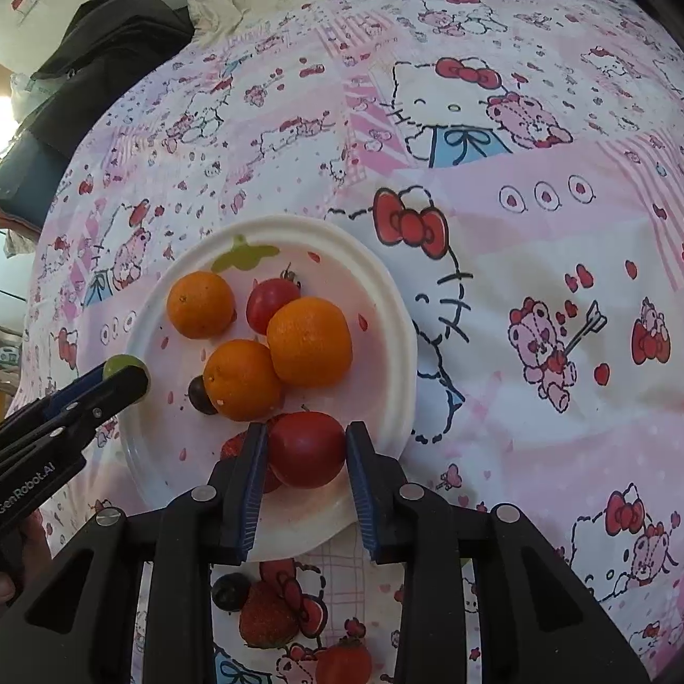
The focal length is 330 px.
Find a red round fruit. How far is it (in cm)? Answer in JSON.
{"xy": [308, 455], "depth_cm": 11.2}
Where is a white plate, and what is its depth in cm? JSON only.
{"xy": [397, 337], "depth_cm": 13.8}
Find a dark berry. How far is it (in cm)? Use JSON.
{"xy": [230, 591], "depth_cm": 14.4}
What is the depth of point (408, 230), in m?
0.151
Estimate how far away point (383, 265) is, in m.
0.145
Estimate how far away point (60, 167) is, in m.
0.371
